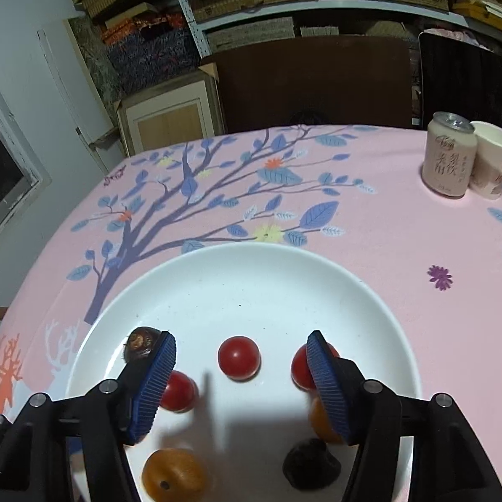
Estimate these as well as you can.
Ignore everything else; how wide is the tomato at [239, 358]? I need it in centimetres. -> roughly 2.9 centimetres
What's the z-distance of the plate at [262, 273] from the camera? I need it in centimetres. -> 20.8 centimetres from the camera.
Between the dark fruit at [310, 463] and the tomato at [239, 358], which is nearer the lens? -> I'd say the dark fruit.
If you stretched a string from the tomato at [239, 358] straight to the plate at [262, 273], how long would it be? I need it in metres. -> roughly 0.075 metres
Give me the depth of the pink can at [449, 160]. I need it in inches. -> Somewhere near 7.7 inches.
